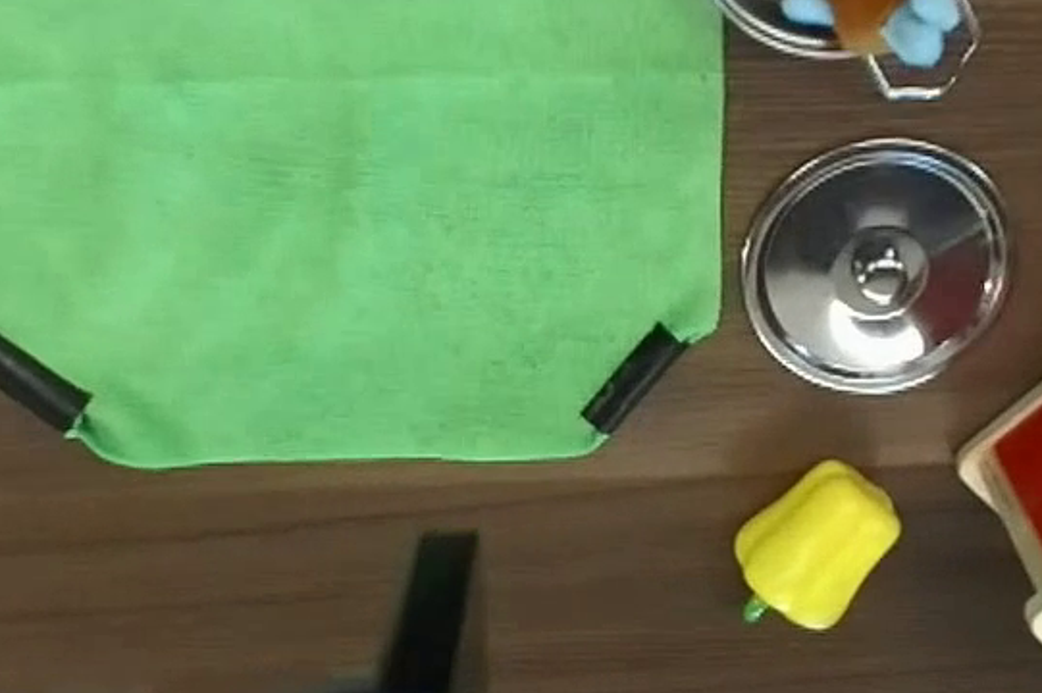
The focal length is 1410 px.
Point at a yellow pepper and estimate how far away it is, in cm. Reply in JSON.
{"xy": [817, 545], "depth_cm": 52.3}
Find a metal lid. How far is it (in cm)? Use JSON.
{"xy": [877, 266], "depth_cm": 50.8}
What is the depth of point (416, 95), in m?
0.48
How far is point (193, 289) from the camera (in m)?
0.51
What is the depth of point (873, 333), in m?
0.52
